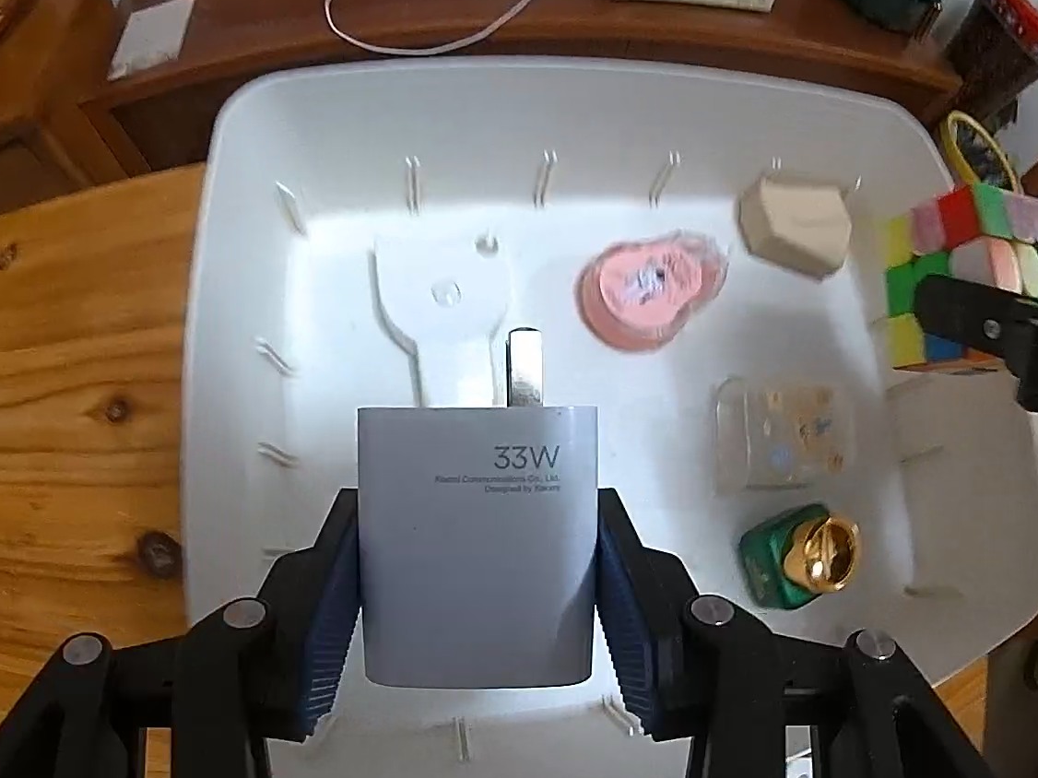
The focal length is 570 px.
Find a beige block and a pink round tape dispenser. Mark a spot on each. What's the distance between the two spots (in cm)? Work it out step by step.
Beige block: pixel (796, 223), depth ≈ 23.6 cm
Pink round tape dispenser: pixel (648, 297), depth ≈ 22.6 cm
Difference across the image ≈ 9.2 cm
Depth difference = 23.6 - 22.6 = 1.0 cm
Distance = sqrt(difference across the image^2 + depth difference^2) = sqrt(9.2^2 + 1.0^2) = 9.3 cm
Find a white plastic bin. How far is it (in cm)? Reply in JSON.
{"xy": [252, 223], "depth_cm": 19.0}
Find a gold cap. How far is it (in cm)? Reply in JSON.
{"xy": [805, 559], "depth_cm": 17.1}
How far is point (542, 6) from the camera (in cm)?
70.6
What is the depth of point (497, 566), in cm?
9.4
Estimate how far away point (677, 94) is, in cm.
19.5
